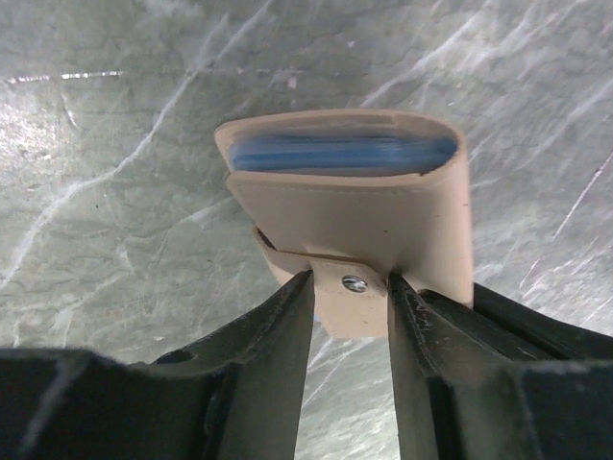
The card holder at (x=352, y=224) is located 3 cm from the end effector's fingertips.
